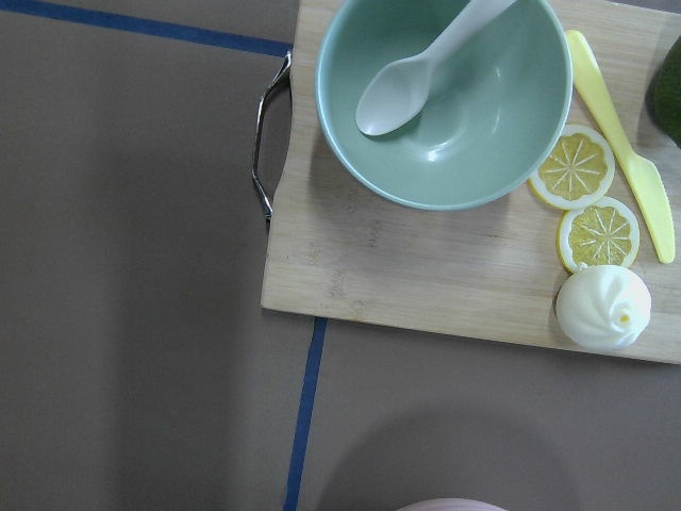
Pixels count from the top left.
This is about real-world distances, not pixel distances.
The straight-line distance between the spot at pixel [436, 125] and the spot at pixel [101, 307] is 0.264 meters.
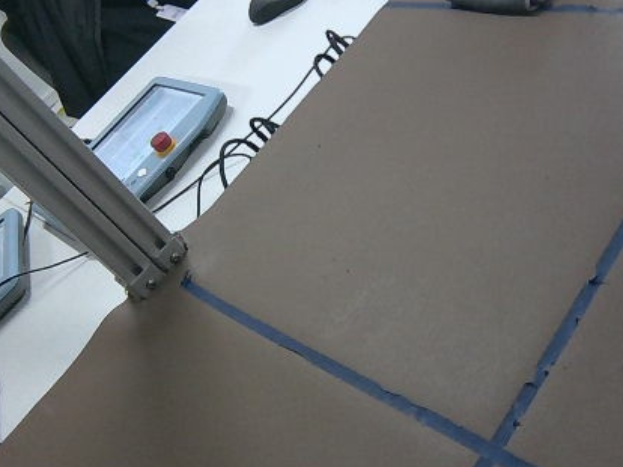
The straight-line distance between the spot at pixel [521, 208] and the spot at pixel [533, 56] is 0.179 meters.
